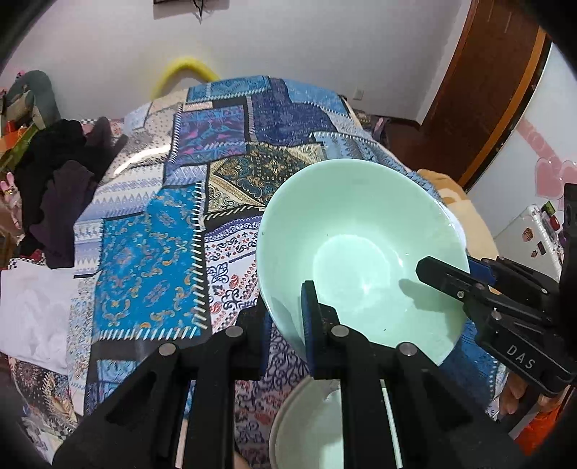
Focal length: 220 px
Q1. Which is nearer to us in this shot, the patchwork cloth at x=151, y=252 or the green bowl at x=360, y=252?
A1. Comparing how far the patchwork cloth at x=151, y=252 and the green bowl at x=360, y=252 are from the camera, the nearer is the green bowl.

Q2. What depth does the camera see the point at x=283, y=271 at?
A2. The point at x=283, y=271 has a depth from the camera of 12.5 cm.

Q3. Depth to the point at x=179, y=344, please.
A3. Measured from the camera, the point at x=179, y=344 is 20.5 cm away.

Q4. How distant is the point at x=266, y=156 from the point at x=138, y=168?
A4. Taking depth into account, the point at x=138, y=168 and the point at x=266, y=156 are 28.3 cm apart.

Q5. Which is nearest the camera out of the point at x=467, y=135 and the point at x=259, y=136?
A5. From the camera's viewpoint, the closer of the point at x=467, y=135 and the point at x=259, y=136 is the point at x=259, y=136.

